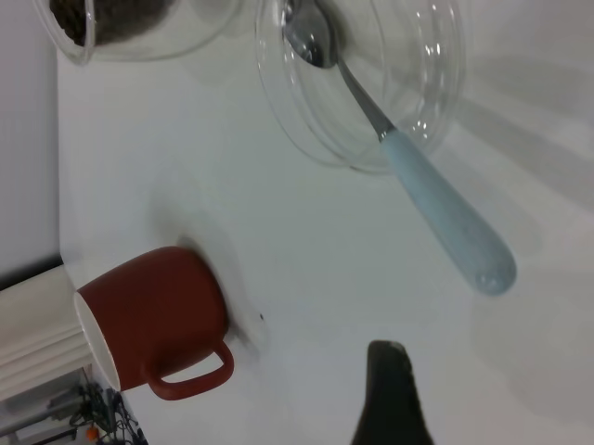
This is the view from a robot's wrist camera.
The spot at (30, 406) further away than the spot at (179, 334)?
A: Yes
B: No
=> A
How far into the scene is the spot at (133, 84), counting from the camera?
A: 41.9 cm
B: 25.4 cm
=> A
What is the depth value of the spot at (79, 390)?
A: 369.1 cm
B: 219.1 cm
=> B
